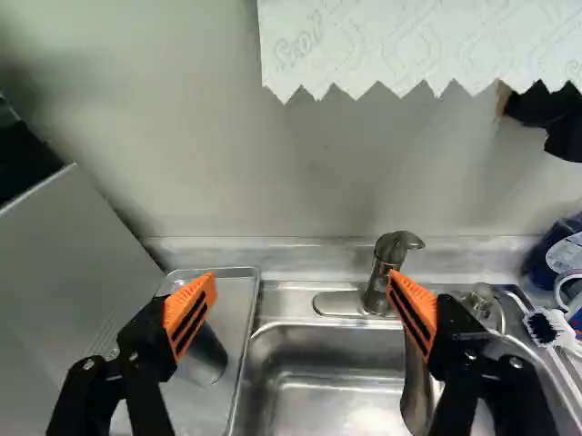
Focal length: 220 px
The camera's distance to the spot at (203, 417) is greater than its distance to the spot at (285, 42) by 214 mm.
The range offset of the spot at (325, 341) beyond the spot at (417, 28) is 348 mm.
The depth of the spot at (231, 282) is 518 mm.
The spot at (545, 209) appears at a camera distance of 401 mm.
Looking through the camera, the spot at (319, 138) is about 342 mm away.
